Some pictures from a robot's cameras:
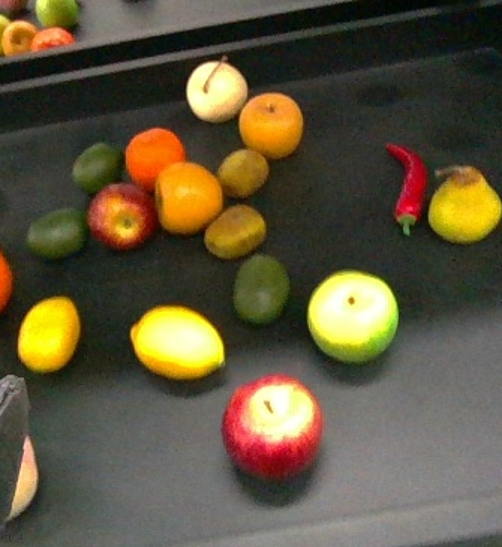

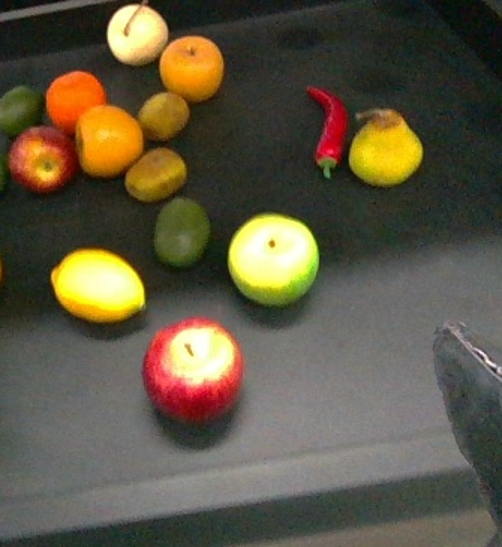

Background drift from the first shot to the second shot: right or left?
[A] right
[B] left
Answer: [B] left
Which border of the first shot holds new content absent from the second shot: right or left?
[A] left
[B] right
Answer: [A] left
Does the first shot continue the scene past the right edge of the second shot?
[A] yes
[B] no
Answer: [B] no
